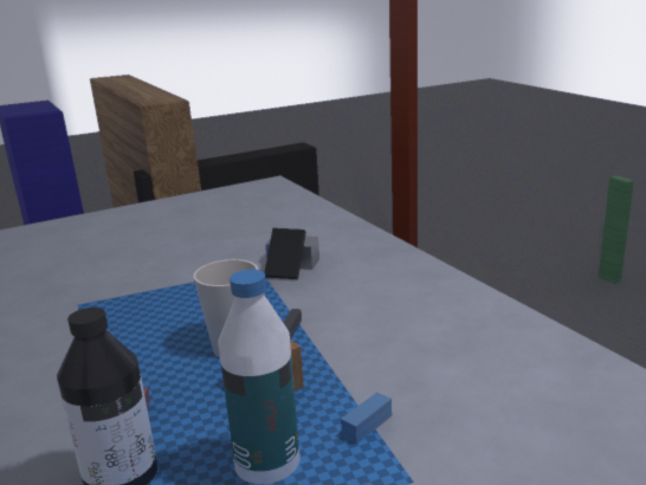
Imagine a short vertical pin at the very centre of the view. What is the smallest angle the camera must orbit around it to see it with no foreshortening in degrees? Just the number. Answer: 22
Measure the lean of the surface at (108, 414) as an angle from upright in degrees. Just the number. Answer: 0
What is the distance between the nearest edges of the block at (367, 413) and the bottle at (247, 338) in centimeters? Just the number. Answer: 4.7
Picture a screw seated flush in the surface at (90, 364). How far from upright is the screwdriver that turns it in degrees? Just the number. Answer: 59
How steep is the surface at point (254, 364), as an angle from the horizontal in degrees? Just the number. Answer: 90
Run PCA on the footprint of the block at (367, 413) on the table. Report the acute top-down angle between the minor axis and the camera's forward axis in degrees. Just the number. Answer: 47
